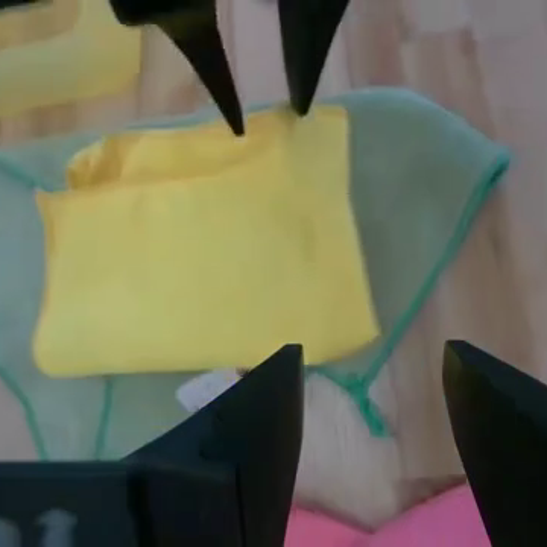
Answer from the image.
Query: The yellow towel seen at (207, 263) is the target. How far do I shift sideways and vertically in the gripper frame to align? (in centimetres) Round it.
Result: left by 8 cm, down by 3 cm
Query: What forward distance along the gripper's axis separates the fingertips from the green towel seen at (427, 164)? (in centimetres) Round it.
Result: approximately 19 cm
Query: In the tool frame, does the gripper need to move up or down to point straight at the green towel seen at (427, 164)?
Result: up
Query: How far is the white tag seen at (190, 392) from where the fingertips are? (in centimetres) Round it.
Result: approximately 20 cm
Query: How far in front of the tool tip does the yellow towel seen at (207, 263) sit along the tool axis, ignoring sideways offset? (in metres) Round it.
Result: approximately 0.16 m
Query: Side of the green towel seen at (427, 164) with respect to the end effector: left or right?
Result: right
